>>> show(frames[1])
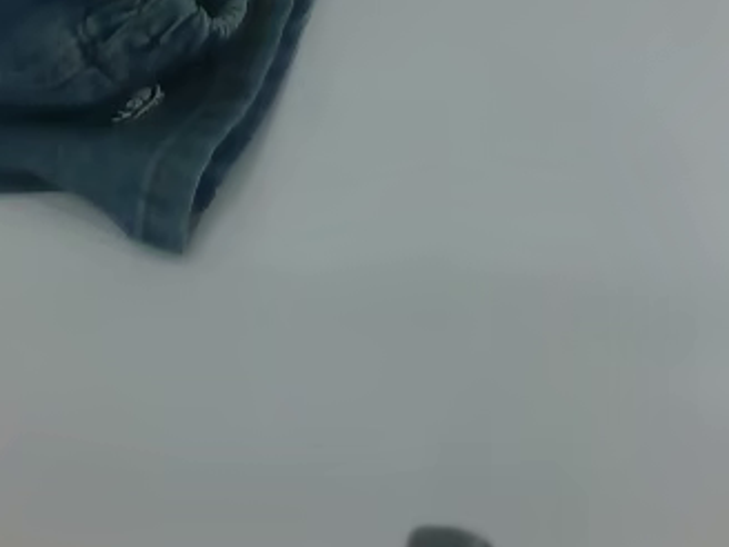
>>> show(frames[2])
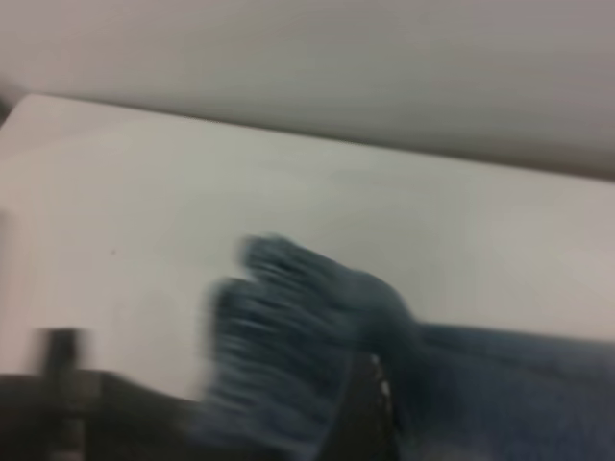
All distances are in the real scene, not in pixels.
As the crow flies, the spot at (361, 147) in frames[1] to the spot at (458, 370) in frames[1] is 9.7 cm.
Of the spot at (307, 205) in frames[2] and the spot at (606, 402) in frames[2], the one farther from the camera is the spot at (307, 205) in frames[2].
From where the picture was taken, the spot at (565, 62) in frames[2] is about 41.7 cm away.
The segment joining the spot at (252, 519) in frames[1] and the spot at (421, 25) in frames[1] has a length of 20.8 cm.
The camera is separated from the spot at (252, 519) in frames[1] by 42.4 cm.
